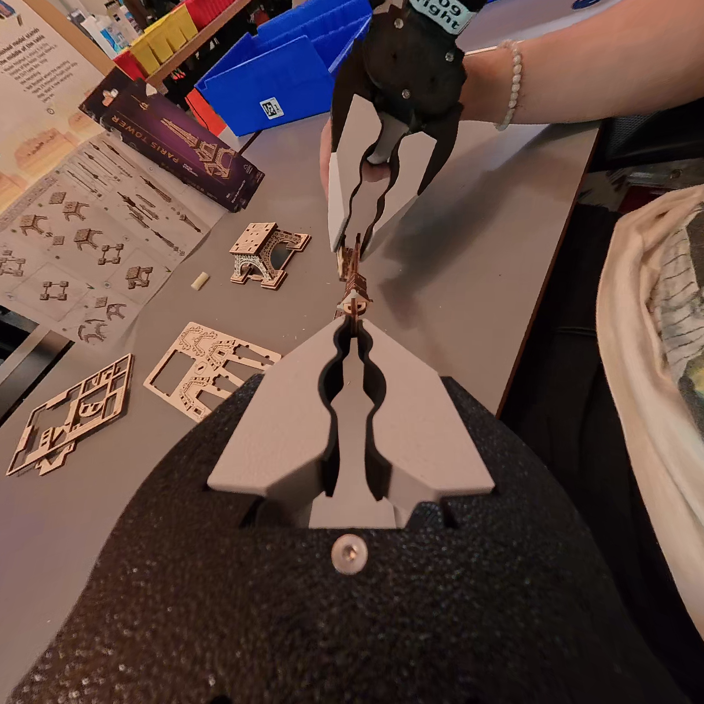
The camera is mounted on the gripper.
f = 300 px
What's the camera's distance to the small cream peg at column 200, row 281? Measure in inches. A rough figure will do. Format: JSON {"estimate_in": 16}
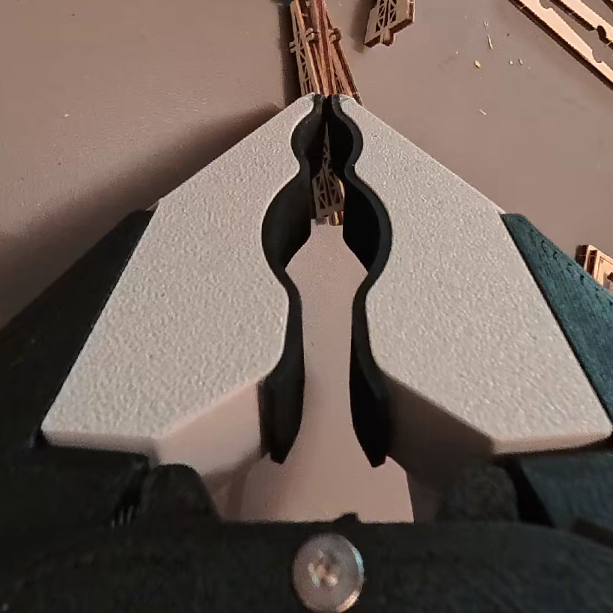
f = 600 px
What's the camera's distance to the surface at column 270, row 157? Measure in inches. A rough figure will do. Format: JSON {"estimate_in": 4}
